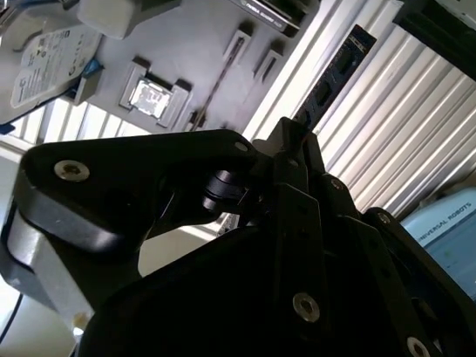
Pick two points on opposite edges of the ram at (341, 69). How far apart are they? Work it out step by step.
Real size: about 4.5 cm
Endpoints: (305, 123), (366, 32)
Apparent size = sqrt((366 - 305)^2 + (123 - 32)^2) = 110 px
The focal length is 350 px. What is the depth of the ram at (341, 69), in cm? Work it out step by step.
Distance = focal length * real size / apparent size = 350 * 4.5 / 110 = 14.3 cm
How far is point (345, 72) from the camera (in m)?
0.143
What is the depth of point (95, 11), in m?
0.203
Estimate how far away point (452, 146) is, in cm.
41.0
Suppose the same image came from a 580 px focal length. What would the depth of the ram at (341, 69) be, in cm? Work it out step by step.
Distance = focal length * real size / apparent size = 580 * 4.5 / 110 = 23.7 cm
